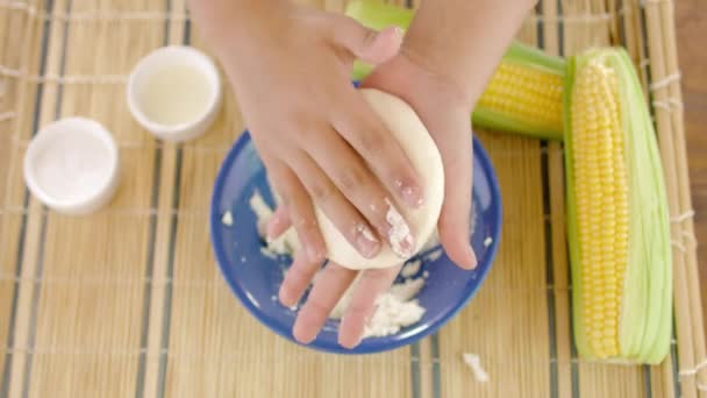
Question: farther from camera: the dough ball or the blue plate located at x=268, y=271? Reply in plain English.
Answer: Farther: the blue plate

Question: Checking: how far is the small white bowl located at x=72, y=165 from my camera right now? (in centimetres) Roughly is fine. Reply in plain English.
Answer: Its depth is about 69 cm.

Question: If you measured straight from the corn cob located at x=615, y=213 to the dough ball located at x=427, y=177 with a ruler, what would you get? (in centimetres) Roughly is fine. Reply in plain English.
Answer: About 14 cm apart.

